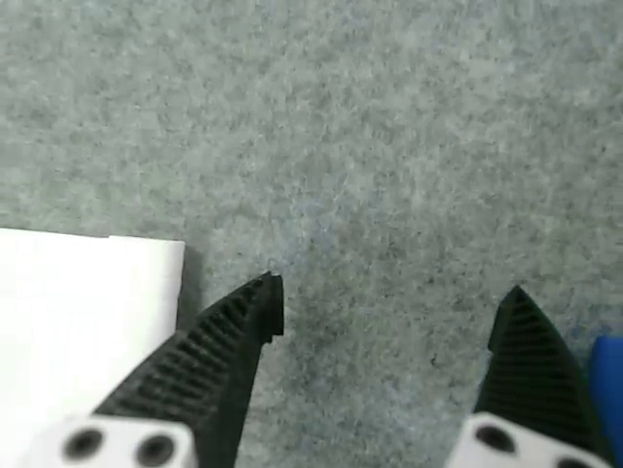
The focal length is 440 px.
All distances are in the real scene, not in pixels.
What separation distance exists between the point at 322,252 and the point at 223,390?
0.190 feet

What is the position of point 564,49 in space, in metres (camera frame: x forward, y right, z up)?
(0.131, 0.076, 0.053)

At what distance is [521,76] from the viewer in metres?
0.131

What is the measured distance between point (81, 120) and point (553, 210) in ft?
0.478

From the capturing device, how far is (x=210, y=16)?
13.6 cm

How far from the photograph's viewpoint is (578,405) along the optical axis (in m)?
0.083

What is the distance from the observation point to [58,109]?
0.138 metres

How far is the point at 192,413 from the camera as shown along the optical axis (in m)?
0.081

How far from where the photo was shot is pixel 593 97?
0.130 m

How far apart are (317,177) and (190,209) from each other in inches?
1.59

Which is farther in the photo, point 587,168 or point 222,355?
point 587,168

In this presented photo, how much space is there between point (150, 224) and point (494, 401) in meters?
0.105

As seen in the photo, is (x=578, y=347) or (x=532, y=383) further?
(x=578, y=347)

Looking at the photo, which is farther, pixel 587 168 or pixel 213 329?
pixel 587 168

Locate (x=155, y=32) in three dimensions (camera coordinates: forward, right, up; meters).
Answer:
(0.137, -0.046, 0.060)

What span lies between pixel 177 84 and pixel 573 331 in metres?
0.140

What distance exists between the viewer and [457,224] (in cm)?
13.3

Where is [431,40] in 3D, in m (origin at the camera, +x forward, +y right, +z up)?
(0.133, 0.038, 0.056)

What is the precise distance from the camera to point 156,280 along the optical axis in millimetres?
127

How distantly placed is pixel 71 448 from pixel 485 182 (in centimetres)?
12.0

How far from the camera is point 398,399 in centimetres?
13.4
